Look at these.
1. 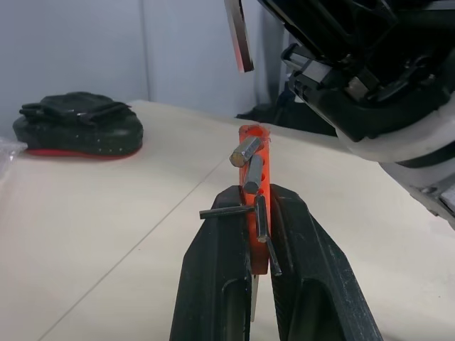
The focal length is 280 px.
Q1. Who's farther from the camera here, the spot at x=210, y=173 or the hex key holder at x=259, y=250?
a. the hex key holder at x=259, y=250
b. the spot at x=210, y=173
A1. b

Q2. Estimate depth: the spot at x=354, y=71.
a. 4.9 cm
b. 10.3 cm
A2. b

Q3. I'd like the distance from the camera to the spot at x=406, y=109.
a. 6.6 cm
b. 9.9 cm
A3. b

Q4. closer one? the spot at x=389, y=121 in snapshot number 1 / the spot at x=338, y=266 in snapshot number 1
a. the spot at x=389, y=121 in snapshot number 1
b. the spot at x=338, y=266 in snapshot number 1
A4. b

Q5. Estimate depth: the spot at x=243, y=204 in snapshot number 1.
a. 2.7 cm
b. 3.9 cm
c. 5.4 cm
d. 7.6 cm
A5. d

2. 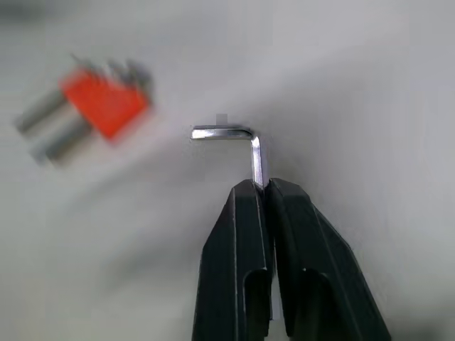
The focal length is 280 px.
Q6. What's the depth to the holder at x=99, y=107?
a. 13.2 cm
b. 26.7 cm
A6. a

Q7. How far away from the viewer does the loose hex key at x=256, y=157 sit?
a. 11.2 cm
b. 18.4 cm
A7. a

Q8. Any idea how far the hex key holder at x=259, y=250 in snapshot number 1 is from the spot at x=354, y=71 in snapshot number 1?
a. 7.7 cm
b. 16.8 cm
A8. a

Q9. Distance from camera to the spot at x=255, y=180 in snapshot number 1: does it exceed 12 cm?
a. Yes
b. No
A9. b

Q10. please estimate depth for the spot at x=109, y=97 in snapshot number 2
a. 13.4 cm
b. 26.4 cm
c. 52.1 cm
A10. a

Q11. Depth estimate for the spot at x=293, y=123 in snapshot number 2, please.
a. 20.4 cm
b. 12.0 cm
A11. b

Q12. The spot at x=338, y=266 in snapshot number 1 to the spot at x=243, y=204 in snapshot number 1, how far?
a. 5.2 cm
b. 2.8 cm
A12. b

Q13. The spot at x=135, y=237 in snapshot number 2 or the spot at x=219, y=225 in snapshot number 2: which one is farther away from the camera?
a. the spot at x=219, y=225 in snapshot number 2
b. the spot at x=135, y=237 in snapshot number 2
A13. b

